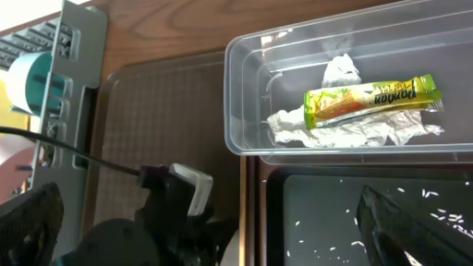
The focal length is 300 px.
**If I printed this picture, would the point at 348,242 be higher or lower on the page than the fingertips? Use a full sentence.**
The point at 348,242 is lower in the picture.

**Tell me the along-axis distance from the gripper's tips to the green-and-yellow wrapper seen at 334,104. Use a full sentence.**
The green-and-yellow wrapper seen at 334,104 lies ahead of the gripper tips, along the gripper axis, by 22.9 cm.

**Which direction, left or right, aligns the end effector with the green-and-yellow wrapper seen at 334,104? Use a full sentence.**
In this image, the green-and-yellow wrapper seen at 334,104 sits on the gripper's right.

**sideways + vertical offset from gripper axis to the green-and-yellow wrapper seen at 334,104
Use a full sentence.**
In the gripper's own frame, pointing the fingers straight at the green-and-yellow wrapper seen at 334,104 calls for a shift of 14.1 cm right and 7.2 cm down.

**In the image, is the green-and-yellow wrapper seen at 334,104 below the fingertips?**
No.

